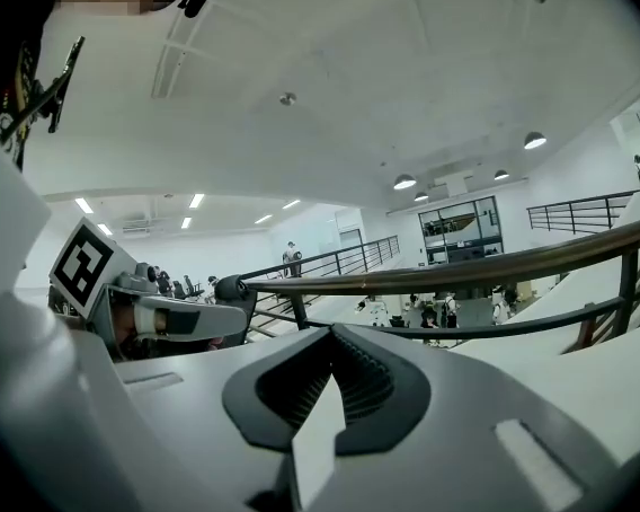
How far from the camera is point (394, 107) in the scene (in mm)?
2309

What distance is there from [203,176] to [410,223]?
686.9 cm

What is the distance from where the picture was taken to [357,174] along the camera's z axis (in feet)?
13.575

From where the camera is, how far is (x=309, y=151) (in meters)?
2.928

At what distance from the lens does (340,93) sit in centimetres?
198.3

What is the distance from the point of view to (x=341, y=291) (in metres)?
0.662

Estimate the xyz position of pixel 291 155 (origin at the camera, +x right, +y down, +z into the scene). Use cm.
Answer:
(-52.8, -175.2, 267.8)

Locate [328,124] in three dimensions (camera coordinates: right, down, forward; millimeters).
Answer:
(117, -2397, 2607)

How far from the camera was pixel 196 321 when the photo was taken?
0.414ft

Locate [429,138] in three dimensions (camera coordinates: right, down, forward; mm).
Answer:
(2673, -2891, 3125)

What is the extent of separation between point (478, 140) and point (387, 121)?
3.035 metres

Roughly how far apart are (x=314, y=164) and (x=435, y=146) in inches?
133.12

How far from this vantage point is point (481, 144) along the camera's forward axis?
117.34 inches

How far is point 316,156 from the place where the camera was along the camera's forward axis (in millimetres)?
3057

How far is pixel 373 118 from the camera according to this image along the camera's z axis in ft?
8.449

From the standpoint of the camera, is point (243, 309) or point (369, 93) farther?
point (369, 93)

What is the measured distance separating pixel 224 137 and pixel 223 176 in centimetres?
58.7

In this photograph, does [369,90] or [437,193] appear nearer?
[369,90]

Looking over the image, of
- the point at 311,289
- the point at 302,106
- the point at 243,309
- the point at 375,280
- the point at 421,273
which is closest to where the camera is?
the point at 421,273

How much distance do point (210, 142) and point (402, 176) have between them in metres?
3.643

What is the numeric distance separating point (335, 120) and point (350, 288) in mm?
3192

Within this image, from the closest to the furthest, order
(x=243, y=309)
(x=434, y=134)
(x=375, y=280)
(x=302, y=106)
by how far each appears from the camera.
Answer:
(x=375, y=280)
(x=243, y=309)
(x=302, y=106)
(x=434, y=134)

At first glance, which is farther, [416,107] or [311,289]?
[416,107]
